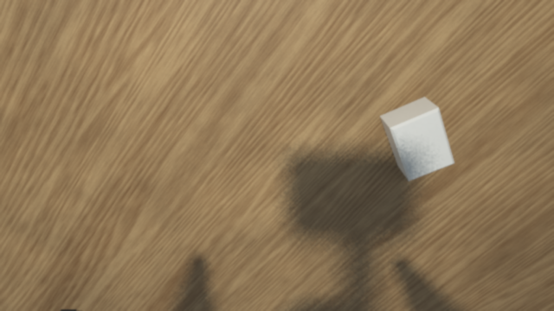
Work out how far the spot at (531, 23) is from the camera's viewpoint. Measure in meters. 0.172
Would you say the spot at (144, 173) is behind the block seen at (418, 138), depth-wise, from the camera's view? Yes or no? Yes
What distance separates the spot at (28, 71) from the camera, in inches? 7.0
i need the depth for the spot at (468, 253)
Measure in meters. 0.234
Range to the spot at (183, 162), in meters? 0.201
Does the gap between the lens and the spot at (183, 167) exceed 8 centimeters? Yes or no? Yes
